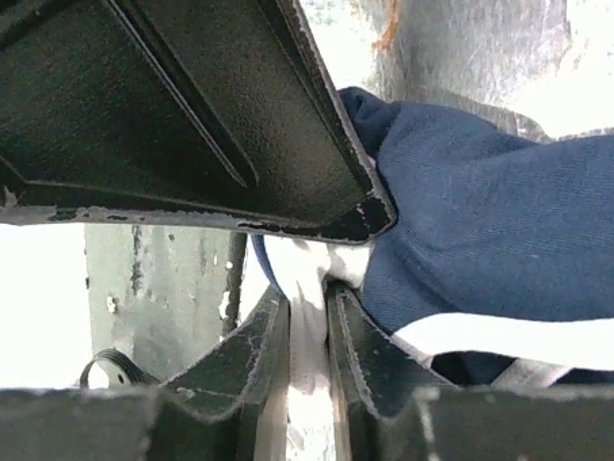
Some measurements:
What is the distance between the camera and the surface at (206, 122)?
Approx. 0.096 meters.

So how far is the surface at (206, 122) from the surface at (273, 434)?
Approx. 0.054 meters.

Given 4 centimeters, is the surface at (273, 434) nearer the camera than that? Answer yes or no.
No.

